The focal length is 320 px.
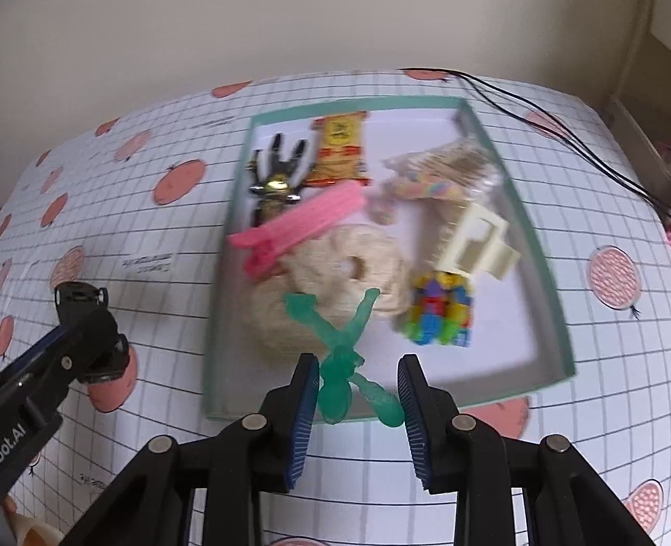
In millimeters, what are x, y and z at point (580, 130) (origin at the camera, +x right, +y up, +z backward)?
(315, 189, -291)

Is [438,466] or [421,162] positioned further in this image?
[421,162]

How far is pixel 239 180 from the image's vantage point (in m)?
0.27

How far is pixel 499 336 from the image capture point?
19.2 centimetres

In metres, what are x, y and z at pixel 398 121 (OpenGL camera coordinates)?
(0.066, 0.164, -0.310)

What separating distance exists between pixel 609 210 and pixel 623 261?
0.06m

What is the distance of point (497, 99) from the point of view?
1.076ft

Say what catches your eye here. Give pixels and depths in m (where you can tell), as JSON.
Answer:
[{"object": "thin black cable", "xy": [556, 132]}, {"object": "tray", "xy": [217, 328], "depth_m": 0.225}, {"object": "plush", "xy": [278, 325], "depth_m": 0.190}]

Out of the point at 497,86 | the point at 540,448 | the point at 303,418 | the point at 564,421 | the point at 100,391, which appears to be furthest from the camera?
the point at 497,86

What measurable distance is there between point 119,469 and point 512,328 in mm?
322

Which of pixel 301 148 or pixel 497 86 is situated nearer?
pixel 301 148

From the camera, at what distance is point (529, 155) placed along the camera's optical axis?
0.27 m

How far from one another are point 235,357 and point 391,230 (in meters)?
0.15

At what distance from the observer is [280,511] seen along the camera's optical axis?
0.16 meters

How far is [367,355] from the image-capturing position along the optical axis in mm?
200

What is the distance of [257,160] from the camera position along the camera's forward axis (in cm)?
26.1

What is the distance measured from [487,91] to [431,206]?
0.24 meters

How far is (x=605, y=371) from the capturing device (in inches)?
6.50
